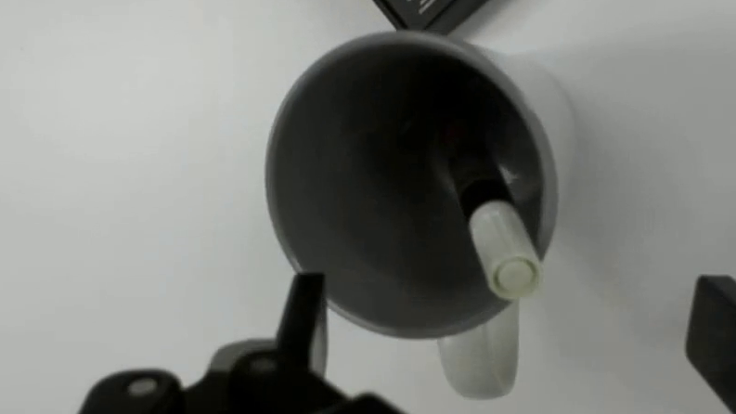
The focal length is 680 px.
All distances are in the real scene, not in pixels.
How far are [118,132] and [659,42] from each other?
0.923ft

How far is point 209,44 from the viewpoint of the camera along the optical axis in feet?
1.152

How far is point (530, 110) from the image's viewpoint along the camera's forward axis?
0.583 ft

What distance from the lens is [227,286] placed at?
0.380m

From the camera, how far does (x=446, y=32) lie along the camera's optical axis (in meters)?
0.294

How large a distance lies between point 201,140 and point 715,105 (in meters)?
0.247

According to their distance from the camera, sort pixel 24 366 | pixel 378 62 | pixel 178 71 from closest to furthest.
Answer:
pixel 378 62
pixel 178 71
pixel 24 366

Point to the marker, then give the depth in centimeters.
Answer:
(502, 243), 17.3 centimeters

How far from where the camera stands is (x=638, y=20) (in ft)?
0.899

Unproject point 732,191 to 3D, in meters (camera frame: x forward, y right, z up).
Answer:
(0.275, 0.149, 0.006)

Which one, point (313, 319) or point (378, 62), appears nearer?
point (313, 319)

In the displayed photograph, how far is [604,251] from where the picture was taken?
0.982ft

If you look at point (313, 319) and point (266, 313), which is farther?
point (266, 313)

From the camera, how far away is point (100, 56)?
14.90 inches

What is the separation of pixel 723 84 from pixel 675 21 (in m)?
0.032

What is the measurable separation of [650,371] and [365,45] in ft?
0.701

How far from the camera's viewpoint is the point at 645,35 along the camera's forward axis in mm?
274

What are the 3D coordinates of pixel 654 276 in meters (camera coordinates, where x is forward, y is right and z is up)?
(0.294, 0.125, -0.030)
